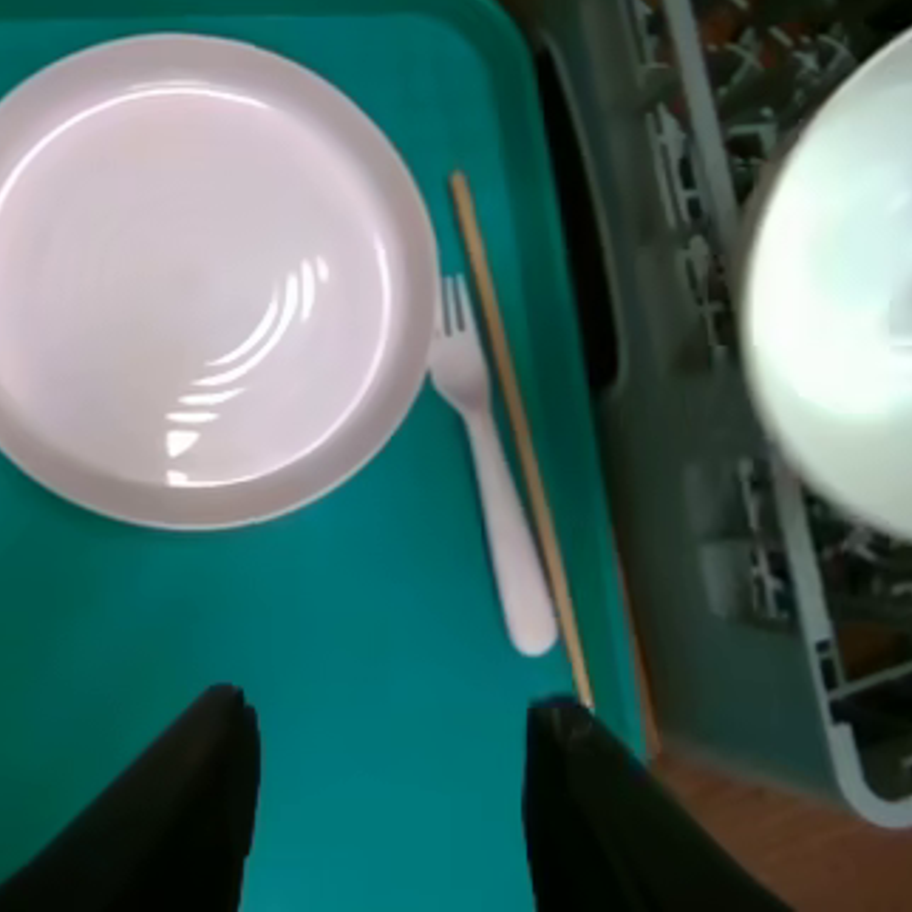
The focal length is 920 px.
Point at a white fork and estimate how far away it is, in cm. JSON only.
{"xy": [457, 361], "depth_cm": 38.1}
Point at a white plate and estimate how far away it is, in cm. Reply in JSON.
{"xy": [179, 261], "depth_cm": 35.6}
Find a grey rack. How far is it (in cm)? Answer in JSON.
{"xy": [890, 672], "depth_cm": 41.5}
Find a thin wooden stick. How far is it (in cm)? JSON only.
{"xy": [457, 179], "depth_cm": 38.9}
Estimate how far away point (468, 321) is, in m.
0.384
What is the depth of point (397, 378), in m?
0.366
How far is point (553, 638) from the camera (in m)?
0.382
